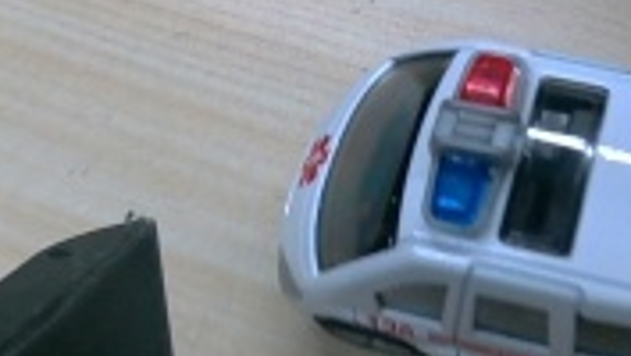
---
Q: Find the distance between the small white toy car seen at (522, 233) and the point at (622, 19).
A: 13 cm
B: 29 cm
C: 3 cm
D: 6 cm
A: D: 6 cm
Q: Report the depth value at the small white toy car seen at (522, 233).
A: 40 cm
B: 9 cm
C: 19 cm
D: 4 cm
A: B: 9 cm
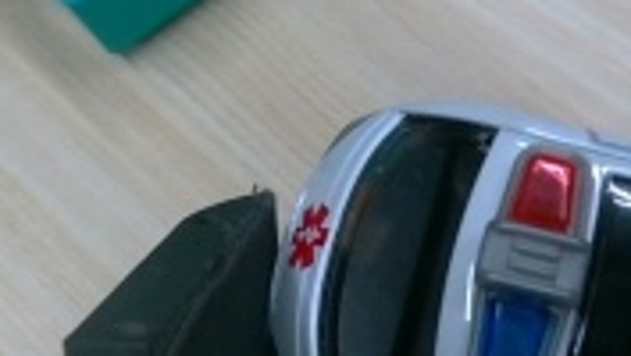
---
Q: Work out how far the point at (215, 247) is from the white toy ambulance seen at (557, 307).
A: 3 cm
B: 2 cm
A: A: 3 cm
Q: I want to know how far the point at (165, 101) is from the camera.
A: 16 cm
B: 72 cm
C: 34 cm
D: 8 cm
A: A: 16 cm
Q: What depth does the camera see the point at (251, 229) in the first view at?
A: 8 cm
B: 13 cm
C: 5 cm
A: B: 13 cm
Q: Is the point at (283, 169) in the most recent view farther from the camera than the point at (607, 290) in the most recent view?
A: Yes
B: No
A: A: Yes
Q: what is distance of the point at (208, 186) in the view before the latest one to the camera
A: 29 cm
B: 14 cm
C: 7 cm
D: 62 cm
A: B: 14 cm
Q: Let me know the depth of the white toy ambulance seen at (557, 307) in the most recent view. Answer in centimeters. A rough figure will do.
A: 6 cm
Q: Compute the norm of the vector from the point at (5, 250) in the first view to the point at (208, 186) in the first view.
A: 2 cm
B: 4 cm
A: B: 4 cm
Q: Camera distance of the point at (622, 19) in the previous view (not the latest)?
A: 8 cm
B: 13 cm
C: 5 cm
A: B: 13 cm
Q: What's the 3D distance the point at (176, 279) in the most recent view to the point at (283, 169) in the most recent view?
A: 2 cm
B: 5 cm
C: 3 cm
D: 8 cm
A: D: 8 cm
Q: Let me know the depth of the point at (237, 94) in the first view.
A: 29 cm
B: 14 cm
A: B: 14 cm
